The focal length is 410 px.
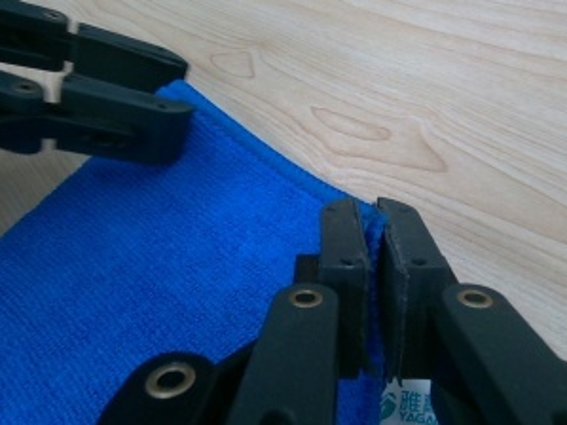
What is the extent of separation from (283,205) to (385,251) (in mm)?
53

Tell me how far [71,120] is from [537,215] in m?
0.152

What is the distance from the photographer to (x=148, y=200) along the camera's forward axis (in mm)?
158

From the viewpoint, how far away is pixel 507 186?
5.08 inches

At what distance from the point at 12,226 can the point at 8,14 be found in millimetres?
79

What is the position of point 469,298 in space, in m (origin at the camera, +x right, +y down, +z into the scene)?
(0.032, 0.015, 0.067)

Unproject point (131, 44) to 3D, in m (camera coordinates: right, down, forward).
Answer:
(-0.064, -0.072, 0.183)

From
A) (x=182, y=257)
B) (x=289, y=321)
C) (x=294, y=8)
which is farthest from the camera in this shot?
(x=294, y=8)

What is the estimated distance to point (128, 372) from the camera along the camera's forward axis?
106mm

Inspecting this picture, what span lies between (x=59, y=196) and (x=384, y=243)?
143 mm

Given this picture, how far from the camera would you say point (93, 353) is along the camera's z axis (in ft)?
0.368

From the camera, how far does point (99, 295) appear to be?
12.9 centimetres

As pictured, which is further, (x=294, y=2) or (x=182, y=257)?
(x=294, y=2)

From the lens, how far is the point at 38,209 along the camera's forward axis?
0.574 ft

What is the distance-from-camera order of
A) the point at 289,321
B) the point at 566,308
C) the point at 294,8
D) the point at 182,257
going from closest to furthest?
the point at 289,321, the point at 566,308, the point at 182,257, the point at 294,8

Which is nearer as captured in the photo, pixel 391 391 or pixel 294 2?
pixel 391 391

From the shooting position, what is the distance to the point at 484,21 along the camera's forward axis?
171mm

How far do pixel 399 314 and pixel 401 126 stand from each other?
0.322ft

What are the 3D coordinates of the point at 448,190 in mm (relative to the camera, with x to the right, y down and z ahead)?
(56, -7, 134)

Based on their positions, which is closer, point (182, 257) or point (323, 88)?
point (182, 257)

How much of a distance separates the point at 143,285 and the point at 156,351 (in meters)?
0.025

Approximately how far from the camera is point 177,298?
12.0 centimetres

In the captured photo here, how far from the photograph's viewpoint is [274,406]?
4.8 centimetres
